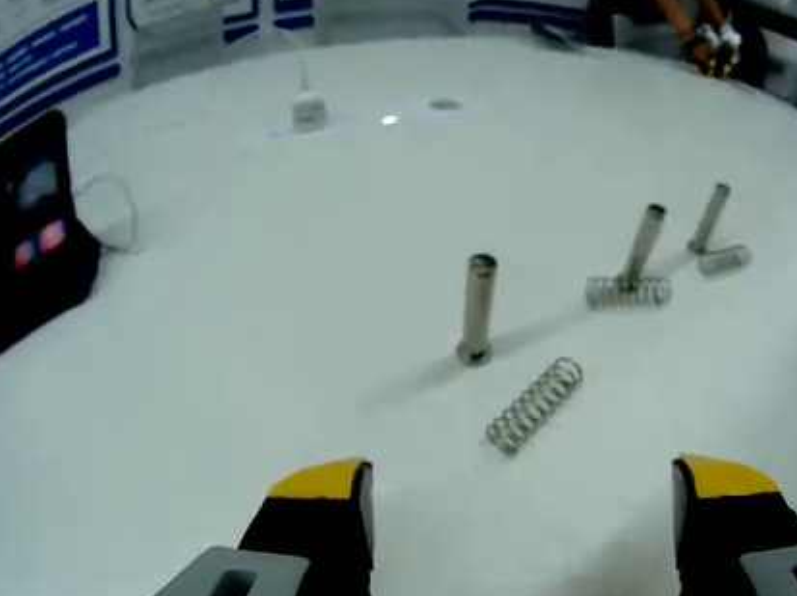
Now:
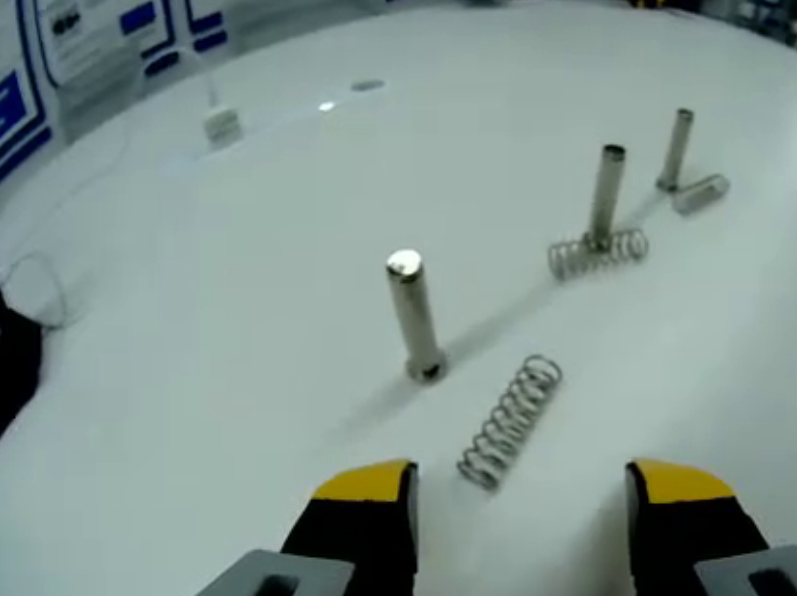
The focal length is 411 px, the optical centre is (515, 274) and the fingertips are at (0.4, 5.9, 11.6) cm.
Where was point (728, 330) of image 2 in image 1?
[726, 375]
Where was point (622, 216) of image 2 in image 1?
[653, 266]
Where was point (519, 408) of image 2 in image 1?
[543, 396]
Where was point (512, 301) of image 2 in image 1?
[550, 315]
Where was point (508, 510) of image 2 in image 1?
[521, 474]
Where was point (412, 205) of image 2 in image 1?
[475, 220]
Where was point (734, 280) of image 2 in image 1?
[739, 336]
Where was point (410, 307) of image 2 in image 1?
[477, 299]
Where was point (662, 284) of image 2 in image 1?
[680, 328]
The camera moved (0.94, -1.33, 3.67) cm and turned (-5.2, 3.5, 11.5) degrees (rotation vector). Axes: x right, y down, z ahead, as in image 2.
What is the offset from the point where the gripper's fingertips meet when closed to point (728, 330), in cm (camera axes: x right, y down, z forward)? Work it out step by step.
Same point in image 1: (726, 375)
Lens distortion: large, but it has little effect on this depth
With the camera's turn undone = (726, 375) rotated by (5.2, -3.5, -11.5) degrees = (704, 295)
Parallax in y = 295 - 330 = -35 px
Pixels from centre = 295 - 274 = 21 px
Depth = (focal length * move down - pixels from centre * move ahead) / parallax = (411 * (-1.33) - 21 * 3.67) / (-35) = (-546.63 - 77.07) / (-35) = -623.7 / (-35) = 17.8 cm
Right of the camera ≈ 10.3 cm
Down from the camera ≈ 2.7 cm
Offset = (right, down, depth) - fingertips = (10.3, 2.7, 17.8) - (0.4, 5.9, 11.6) = (9.9, -3.2, 6.2) cm
Between the fingers? no
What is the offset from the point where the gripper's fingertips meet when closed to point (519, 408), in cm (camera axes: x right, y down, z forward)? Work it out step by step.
Same point in image 1: (543, 396)
Lens distortion: small
With the camera's turn undone = (543, 396) rotated by (5.2, -3.5, -11.5) degrees = (537, 351)
Parallax in y = 351 - 408 = -57 px
Pixels from centre = 351 - 274 = 77 px
Depth = (focal length * move down - pixels from centre * move ahead) / parallax = (411 * (-1.33) - 77 * 3.67) / (-57) = (-546.63 - 282.59) / (-57) = -829.22 / (-57) = 14.5 cm
Right of the camera ≈ 0.1 cm
Down from the camera ≈ 5.0 cm
Offset = (right, down, depth) - fingertips = (0.1, 5.0, 14.5) - (0.4, 5.9, 11.6) = (-0.3, -0.9, 2.9) cm
Between the fingers? no
